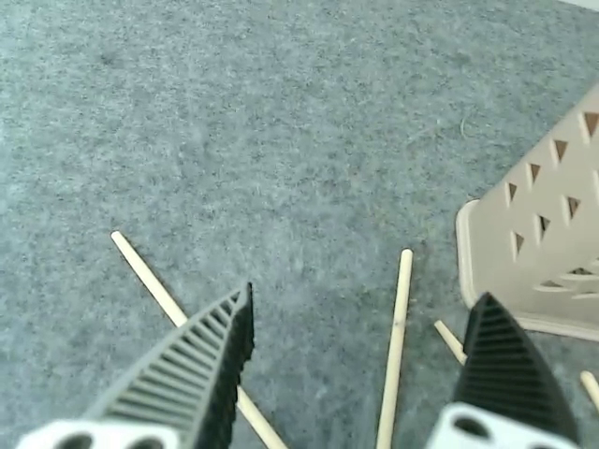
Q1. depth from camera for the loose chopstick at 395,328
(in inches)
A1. 7.7 inches.

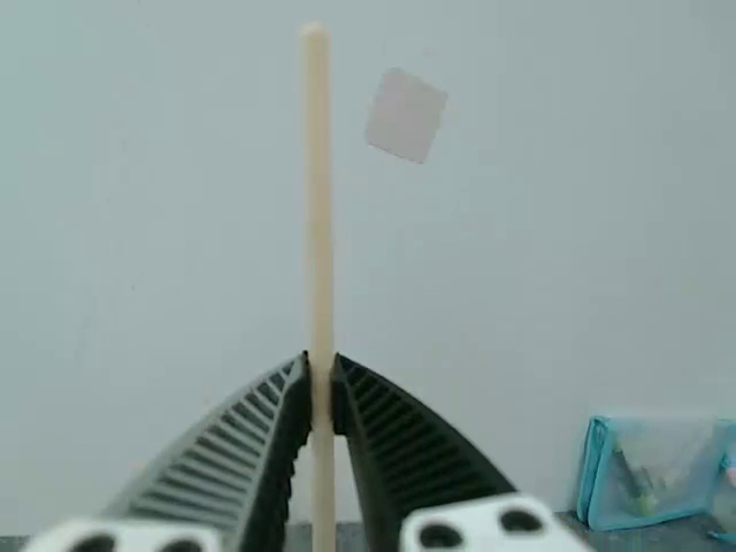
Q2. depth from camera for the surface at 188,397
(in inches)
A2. 15.5 inches.

